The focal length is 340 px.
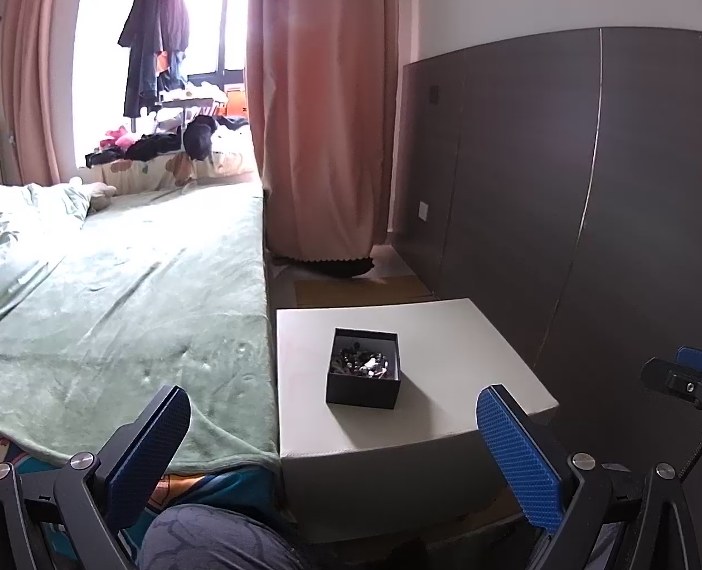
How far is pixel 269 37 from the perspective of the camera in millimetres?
1379

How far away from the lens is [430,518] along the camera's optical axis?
22.71 inches

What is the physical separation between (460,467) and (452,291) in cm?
111.5

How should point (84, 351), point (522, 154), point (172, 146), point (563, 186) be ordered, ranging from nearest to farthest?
point (84, 351), point (563, 186), point (522, 154), point (172, 146)

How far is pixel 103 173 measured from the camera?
1621mm

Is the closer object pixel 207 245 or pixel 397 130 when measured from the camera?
pixel 207 245

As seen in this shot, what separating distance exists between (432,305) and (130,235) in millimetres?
1080

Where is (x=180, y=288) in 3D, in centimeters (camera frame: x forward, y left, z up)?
(75.4, 40.9, -0.8)

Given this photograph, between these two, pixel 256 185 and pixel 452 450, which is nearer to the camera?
pixel 452 450

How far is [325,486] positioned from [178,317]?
44.8 cm

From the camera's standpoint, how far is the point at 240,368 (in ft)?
1.75

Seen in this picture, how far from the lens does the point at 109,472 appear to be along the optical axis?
0.06 meters

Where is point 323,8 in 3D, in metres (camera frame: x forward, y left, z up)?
(1.338, 0.118, 1.425)

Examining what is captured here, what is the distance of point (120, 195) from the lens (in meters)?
1.70

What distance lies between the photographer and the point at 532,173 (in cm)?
93.9

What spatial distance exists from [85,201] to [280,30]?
1.32 metres

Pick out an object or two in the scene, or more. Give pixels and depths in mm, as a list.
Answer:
- dark wardrobe (608, 190): 658 mm
- green blanket (129, 301): 682 mm
- small open black box (364, 369): 506 mm
- white bedside table (446, 346): 623 mm

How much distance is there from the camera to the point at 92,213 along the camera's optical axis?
1.36 meters
